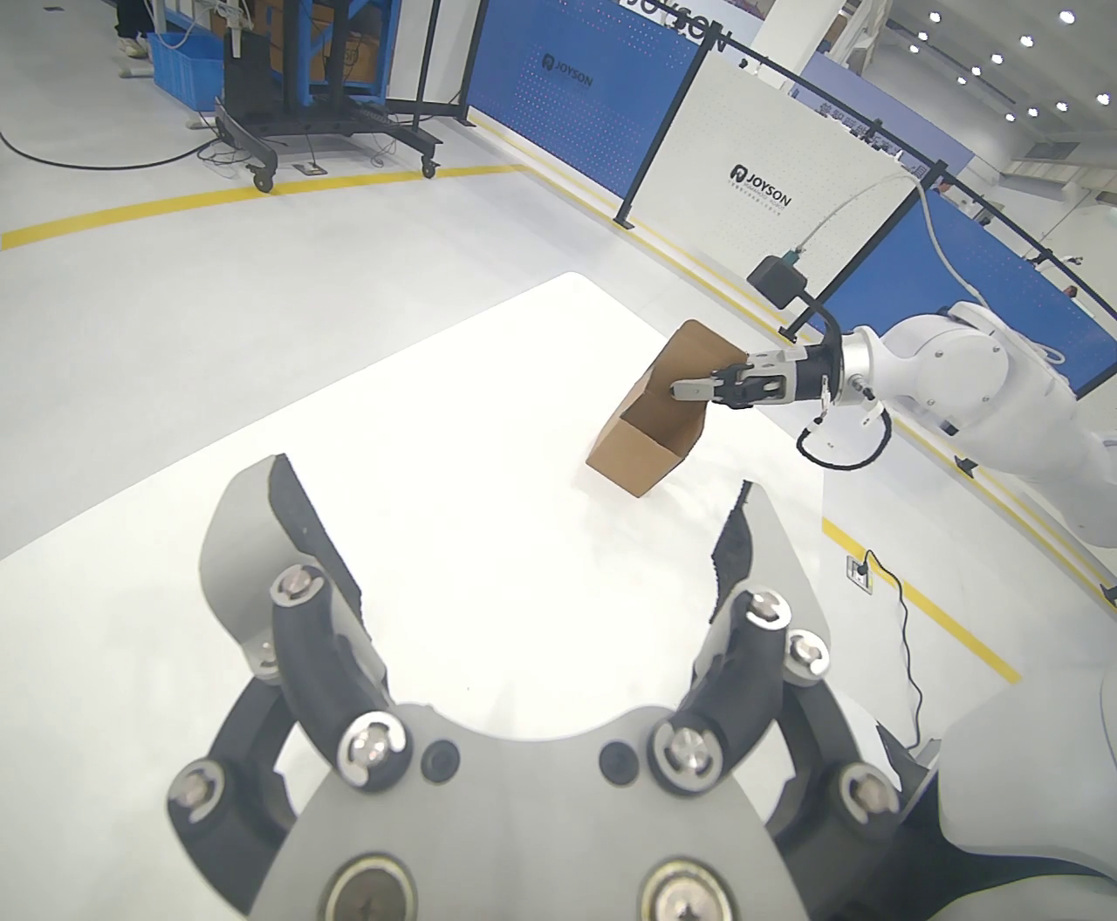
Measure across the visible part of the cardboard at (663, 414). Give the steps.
Real span ≈ 19.5 cm
Opposite edges: (615, 483), (720, 336)
Span in the image = √((720 - 615)² + (483 - 336)²) = 181 px
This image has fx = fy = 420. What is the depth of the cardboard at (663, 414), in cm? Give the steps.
Distance from the camera = focal length · real span / span in the image = 420 · 19.5 / 181 = 45.2 cm
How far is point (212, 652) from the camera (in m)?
0.260
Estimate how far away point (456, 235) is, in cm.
201.9
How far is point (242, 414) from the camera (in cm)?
105.1
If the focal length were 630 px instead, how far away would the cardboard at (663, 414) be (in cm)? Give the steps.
Distance from the camera = focal length · real span / span in the image = 630 · 19.5 / 181 = 67.9 cm
